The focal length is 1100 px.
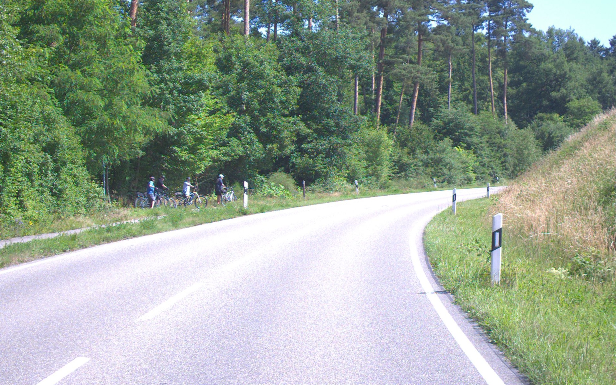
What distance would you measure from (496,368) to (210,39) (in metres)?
51.8

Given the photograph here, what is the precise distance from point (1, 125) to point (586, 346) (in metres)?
23.7

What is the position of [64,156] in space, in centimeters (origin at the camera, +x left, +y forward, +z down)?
(763, 3470, -101)

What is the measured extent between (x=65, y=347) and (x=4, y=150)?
20934mm

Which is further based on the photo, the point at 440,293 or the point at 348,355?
the point at 440,293

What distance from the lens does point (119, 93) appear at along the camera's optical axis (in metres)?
41.7

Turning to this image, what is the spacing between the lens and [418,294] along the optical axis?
45.9 feet

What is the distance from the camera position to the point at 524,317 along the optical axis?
404 inches

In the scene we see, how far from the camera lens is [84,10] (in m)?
42.5

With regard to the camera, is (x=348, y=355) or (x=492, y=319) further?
(x=492, y=319)

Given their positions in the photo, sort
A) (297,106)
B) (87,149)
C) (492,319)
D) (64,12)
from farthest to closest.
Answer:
(297,106) → (64,12) → (87,149) → (492,319)

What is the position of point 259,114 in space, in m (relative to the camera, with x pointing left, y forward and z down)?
(2.95, 70.07, -4.71)

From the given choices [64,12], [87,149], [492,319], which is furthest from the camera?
[64,12]

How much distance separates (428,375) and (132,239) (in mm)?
16094

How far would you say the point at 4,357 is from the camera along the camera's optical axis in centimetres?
881

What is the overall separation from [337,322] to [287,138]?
58.2 metres

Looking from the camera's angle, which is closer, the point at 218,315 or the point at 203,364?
the point at 203,364

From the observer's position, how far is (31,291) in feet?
44.7

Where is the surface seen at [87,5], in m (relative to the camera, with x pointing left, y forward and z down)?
(8.33, 41.83, -6.92)

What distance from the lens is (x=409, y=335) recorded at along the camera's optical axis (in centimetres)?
1043

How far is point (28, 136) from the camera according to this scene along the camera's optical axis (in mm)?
29754

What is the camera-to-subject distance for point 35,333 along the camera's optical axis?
1012 centimetres

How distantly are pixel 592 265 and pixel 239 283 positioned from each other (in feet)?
16.2
